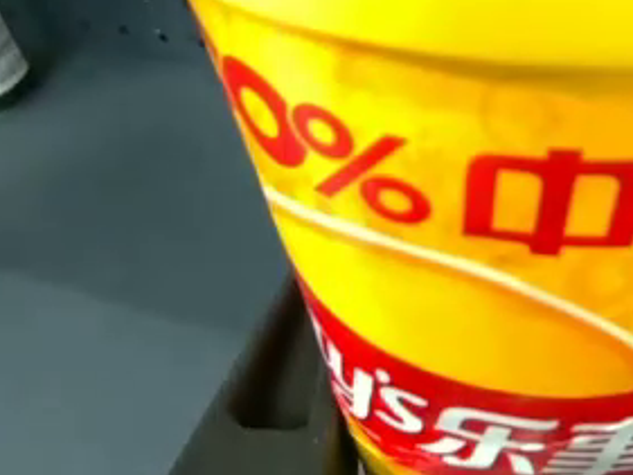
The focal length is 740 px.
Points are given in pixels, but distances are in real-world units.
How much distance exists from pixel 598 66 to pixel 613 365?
0.098ft

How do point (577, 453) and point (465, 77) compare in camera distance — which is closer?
point (465, 77)

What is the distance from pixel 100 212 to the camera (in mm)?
351

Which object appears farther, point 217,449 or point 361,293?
point 217,449

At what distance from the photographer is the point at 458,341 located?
0.193ft

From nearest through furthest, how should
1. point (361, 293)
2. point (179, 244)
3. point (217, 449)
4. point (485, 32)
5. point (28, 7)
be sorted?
point (485, 32) < point (361, 293) < point (217, 449) < point (179, 244) < point (28, 7)

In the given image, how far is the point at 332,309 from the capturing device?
0.218ft

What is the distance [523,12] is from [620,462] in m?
0.051

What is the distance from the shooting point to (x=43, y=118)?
40.6 cm

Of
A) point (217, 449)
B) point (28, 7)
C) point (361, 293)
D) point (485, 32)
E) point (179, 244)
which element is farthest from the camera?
point (28, 7)

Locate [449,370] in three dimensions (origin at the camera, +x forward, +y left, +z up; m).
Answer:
(0.062, -0.012, -0.011)

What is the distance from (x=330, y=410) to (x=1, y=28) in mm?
363

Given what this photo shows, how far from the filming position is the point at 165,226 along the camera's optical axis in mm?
339

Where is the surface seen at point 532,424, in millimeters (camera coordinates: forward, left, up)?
(65, -20, -17)

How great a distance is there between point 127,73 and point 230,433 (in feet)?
1.223

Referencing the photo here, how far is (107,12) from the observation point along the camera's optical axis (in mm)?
427

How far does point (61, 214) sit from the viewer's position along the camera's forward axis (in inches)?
13.91

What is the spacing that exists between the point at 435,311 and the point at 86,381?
25.2 cm

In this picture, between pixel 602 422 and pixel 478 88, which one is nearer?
pixel 478 88

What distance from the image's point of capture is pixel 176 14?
0.409m

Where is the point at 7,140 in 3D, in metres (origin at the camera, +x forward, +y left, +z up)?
(0.398, 0.147, 0.047)

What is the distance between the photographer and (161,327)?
0.984 feet
